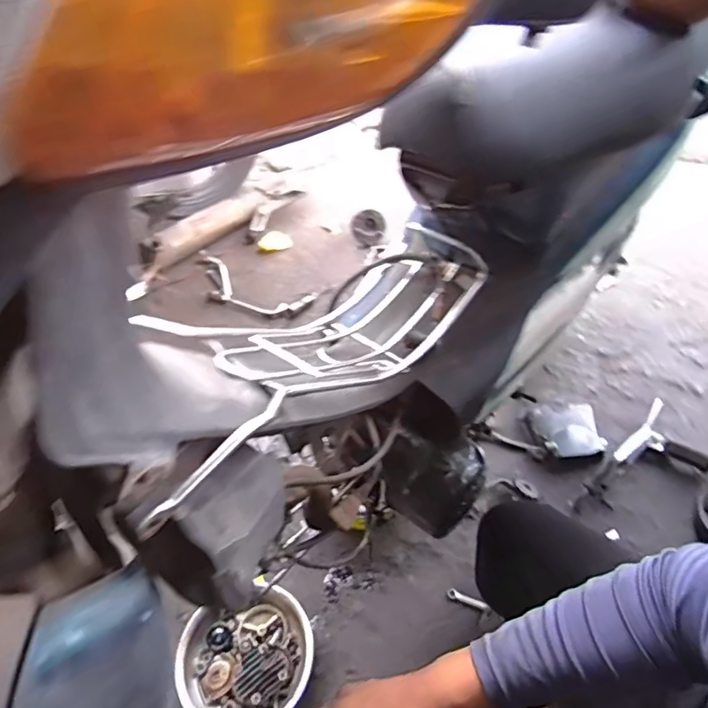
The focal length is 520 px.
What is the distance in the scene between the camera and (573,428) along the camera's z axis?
109.0 cm

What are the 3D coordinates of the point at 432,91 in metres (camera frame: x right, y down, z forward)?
(0.070, -0.234, 0.465)

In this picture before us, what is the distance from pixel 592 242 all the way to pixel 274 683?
791 millimetres

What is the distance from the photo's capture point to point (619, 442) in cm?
110.0

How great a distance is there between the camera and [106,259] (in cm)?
22.6

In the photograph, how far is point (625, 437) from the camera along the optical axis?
1.104 meters

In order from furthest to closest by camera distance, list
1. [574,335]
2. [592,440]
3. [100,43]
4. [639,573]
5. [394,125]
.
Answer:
[574,335]
[592,440]
[394,125]
[639,573]
[100,43]

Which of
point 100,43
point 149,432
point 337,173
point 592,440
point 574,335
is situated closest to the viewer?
point 100,43

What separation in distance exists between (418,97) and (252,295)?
1024mm

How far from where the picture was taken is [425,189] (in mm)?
548

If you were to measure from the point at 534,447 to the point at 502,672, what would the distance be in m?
0.707

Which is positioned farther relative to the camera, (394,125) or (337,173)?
(337,173)

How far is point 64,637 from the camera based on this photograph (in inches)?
10.78

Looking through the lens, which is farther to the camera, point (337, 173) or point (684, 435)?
point (337, 173)

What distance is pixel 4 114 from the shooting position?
0.306 feet

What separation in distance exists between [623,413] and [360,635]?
2.417 ft

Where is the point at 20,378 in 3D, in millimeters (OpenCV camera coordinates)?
(-131, 10, 204)

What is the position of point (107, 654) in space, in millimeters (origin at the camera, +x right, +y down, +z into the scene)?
(-135, 164, 286)

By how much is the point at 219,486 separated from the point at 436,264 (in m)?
0.392

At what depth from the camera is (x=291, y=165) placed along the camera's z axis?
1.971 metres

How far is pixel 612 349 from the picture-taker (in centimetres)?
129.9

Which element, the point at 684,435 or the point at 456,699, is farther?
the point at 684,435

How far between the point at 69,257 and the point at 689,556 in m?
0.462
